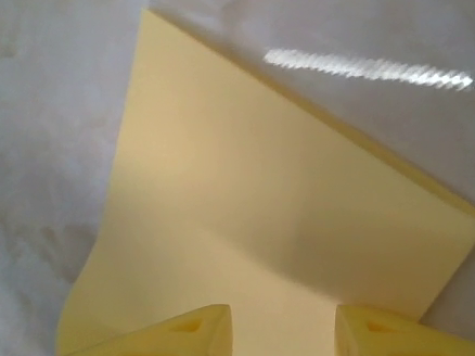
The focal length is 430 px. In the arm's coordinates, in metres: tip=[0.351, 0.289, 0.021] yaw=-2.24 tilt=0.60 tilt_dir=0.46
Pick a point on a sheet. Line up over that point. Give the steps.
Sheet: pixel (271, 191)
Spot straight below the gripper: (310, 300)
Offset right in the picture ≈ -0.010 m
Offset up in the picture ≈ 0.027 m
Picture right, in the arm's axes = (cos(yaw), sin(yaw)) = (cos(-2.24), sin(-2.24)) = (-0.620, -0.784)
Picture up, in the arm's axes = (-sin(yaw), cos(yaw)) = (0.784, -0.620)
Move = offset right * picture right + offset up * picture up = -0.010 * (-0.620, -0.784) + 0.027 * (0.784, -0.620) = (0.027, -0.009) m
Target = tip + move = (0.351, 0.289) + (0.027, -0.009) = (0.378, 0.280) m
Length of the move = sqrt(0.027^2 + (-0.009)^2) = 0.028 m
Lined up before the move (within 0.02 m)? 0.028 >= 0.02, so no
